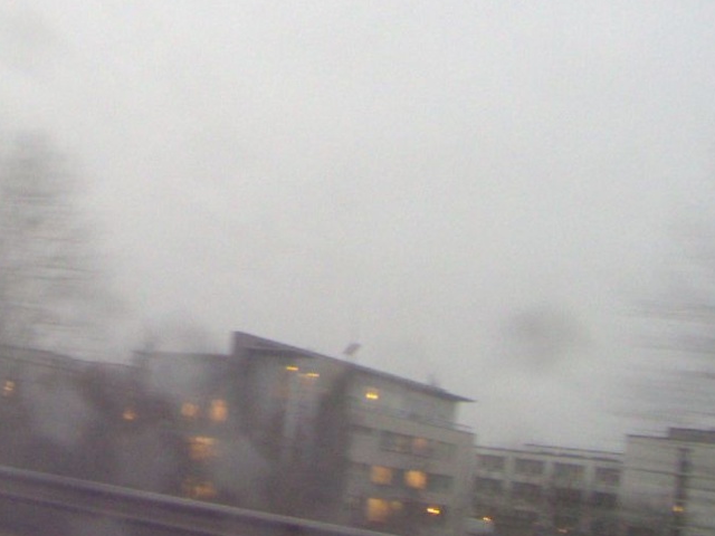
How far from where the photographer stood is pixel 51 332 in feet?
72.6

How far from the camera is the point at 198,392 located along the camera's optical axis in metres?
35.5

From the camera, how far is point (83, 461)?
22504 millimetres

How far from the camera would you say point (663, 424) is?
1215 cm

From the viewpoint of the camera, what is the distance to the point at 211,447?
3392cm

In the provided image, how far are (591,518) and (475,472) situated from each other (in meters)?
21.4

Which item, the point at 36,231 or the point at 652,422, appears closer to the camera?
the point at 652,422

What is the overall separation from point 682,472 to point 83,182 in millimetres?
12969

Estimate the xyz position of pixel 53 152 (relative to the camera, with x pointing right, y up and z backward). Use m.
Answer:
(-5.95, 2.27, -21.44)

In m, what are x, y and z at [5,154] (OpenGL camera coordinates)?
(-6.46, 2.11, -19.90)

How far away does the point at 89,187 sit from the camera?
21.4 m

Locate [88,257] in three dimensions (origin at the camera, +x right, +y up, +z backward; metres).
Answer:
(-5.16, 0.26, -21.04)

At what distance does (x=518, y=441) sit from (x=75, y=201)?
17.2 metres

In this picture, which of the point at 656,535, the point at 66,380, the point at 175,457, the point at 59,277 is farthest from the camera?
the point at 175,457

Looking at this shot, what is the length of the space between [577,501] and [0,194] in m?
12.6

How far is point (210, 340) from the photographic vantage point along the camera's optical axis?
3664 cm

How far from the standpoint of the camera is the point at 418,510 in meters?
15.6

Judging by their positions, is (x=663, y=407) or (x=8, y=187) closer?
(x=663, y=407)

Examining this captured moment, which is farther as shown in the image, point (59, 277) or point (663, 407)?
point (59, 277)

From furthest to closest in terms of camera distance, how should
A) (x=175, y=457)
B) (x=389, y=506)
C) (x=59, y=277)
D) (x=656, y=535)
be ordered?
(x=175, y=457)
(x=59, y=277)
(x=389, y=506)
(x=656, y=535)

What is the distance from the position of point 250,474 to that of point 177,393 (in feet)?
16.5

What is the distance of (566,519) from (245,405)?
23.2 meters

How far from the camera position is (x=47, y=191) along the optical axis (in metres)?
21.2
